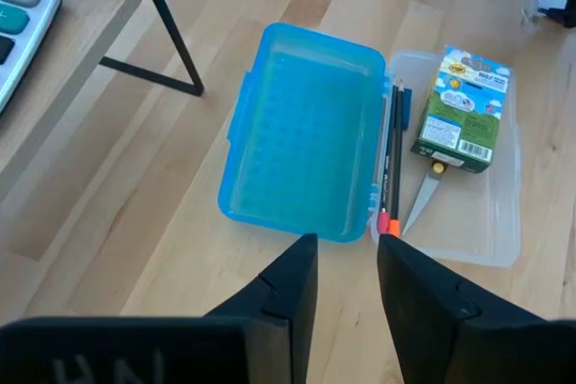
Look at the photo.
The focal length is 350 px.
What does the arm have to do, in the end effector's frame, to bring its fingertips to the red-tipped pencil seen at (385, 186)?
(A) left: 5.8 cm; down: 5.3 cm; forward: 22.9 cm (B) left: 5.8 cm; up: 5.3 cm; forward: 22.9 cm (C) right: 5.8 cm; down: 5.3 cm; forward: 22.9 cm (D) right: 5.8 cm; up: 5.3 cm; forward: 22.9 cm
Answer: (C)
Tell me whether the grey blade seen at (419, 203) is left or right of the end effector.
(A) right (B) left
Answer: (A)
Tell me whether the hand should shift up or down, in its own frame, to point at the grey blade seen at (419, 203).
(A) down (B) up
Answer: (A)
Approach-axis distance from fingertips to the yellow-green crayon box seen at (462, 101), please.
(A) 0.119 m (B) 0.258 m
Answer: (B)
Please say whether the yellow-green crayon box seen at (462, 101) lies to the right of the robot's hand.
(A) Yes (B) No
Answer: (A)
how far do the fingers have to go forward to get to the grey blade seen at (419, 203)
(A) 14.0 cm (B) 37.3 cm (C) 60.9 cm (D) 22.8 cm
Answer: (D)
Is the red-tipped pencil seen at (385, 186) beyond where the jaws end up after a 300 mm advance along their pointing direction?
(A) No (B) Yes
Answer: (A)
